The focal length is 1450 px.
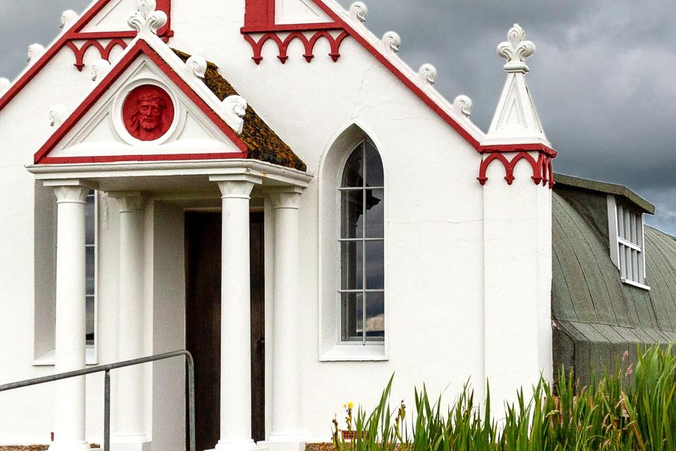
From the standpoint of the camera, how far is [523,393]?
1483cm

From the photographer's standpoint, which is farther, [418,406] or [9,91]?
[9,91]

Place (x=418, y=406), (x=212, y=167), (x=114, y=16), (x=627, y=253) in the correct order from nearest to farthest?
1. (x=418, y=406)
2. (x=212, y=167)
3. (x=114, y=16)
4. (x=627, y=253)

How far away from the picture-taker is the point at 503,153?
15.6 m

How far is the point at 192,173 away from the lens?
48.5 ft

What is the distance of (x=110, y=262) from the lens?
16445 mm

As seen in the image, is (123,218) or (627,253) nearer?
(123,218)

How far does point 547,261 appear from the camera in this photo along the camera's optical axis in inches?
627

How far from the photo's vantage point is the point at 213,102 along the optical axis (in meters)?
14.9

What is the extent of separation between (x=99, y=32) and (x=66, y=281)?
334 cm

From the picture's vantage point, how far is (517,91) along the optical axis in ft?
51.5

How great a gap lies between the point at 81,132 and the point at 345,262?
335cm

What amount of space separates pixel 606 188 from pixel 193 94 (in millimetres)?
7491

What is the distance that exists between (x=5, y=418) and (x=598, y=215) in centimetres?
860

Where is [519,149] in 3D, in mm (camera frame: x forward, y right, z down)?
(15549, 1942, -815)

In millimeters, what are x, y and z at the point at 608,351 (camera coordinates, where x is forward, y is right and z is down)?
(17475, 3218, 1482)

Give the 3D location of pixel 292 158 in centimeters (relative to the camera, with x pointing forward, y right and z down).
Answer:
(1593, -50, -74)

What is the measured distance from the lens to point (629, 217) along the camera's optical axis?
21533mm

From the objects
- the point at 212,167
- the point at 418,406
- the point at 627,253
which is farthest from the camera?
the point at 627,253

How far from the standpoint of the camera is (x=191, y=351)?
55.6 feet

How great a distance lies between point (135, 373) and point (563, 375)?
5717mm

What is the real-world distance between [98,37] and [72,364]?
405 centimetres

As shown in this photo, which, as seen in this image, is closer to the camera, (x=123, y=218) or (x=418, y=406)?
(x=418, y=406)
